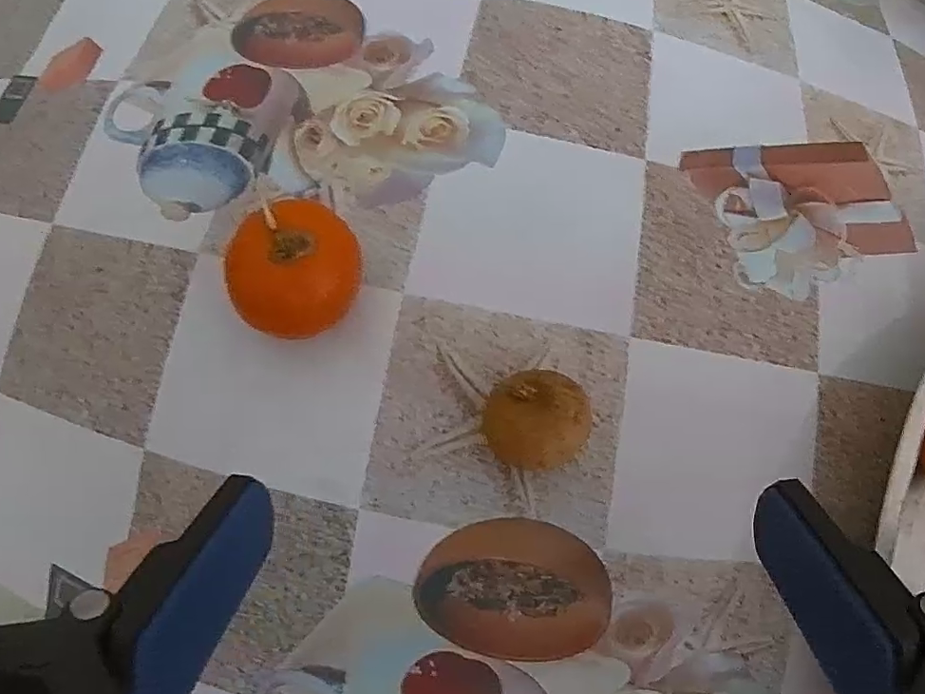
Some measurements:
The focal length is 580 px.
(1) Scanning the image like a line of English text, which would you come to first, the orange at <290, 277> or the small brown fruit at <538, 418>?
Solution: The orange.
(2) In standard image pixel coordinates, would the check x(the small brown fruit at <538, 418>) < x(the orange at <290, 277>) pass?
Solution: No.
